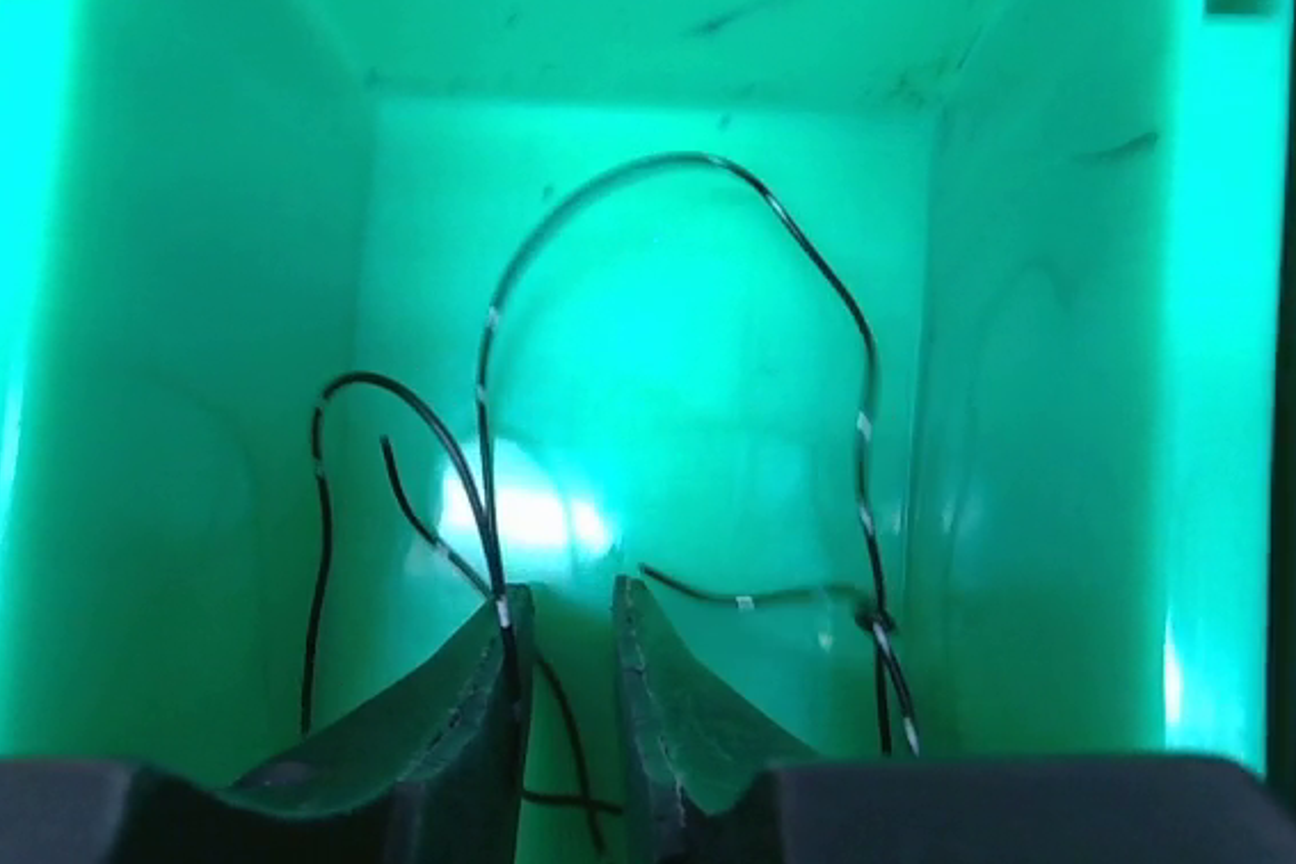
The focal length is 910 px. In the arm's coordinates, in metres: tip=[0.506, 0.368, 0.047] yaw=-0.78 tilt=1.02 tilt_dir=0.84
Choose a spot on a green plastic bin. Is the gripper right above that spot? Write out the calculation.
Green plastic bin: at (270, 154)
Spot straight below the gripper: (575, 603)
Offset right in the image ≈ -0.036 m
Offset up in the image ≈ 0.061 m
Image right, in the arm's axes = (cos(yaw), sin(yaw)) = (cos(-0.78), sin(-0.78)) = (0.711, -0.703)
Image up, in the arm's axes = (-sin(yaw), cos(yaw)) = (0.703, 0.711)
Move = offset right · image right + offset up · image up = -0.036 · (0.711, -0.703) + 0.061 · (0.703, 0.711) = (0.017, 0.069) m
New position = tip + move = (0.506, 0.368) + (0.017, 0.069) = (0.523, 0.437) m
Length of the move = √(0.017² + 0.069²) = 0.071 m
Lined up (within 0.02 m)? 0.071 ≥ 0.02, so no
